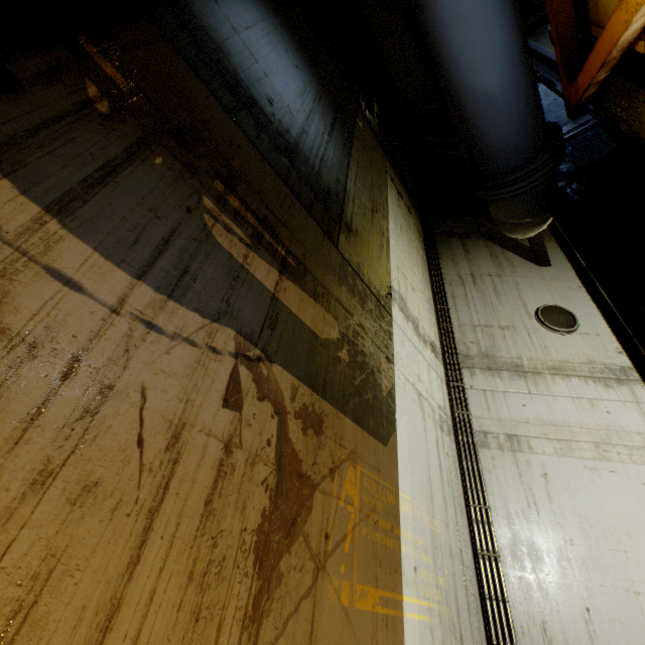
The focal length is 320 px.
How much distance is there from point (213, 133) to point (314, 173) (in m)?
1.77

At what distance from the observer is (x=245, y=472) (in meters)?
1.88

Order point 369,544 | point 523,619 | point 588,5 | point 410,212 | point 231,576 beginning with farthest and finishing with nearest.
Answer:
point 410,212
point 523,619
point 369,544
point 588,5
point 231,576

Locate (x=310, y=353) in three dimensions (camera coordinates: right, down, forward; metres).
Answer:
(-0.10, 0.27, 2.82)

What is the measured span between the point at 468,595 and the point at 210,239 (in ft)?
15.5

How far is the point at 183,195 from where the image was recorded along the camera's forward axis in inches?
87.6

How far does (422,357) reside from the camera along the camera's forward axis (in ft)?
17.6

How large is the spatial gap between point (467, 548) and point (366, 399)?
269cm

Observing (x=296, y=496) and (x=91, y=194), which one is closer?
(x=91, y=194)

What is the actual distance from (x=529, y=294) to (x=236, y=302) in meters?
7.56

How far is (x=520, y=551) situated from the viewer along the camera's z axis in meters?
4.28

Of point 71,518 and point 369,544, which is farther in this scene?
point 369,544

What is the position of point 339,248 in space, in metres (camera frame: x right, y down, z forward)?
(0.21, -0.94, 4.08)

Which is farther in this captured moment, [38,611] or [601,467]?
[601,467]

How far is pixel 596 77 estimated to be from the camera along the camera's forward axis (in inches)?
68.2

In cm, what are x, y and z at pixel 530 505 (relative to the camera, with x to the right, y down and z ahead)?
(299, 263, 464)

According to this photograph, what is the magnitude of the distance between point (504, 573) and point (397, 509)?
2376mm

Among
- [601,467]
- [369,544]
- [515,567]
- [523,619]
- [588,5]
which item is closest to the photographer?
[588,5]

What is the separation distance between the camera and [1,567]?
1034 millimetres

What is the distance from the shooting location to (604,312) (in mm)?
2193

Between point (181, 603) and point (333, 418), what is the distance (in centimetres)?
158

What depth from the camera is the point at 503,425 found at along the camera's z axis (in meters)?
5.44

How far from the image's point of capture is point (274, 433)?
7.09 ft
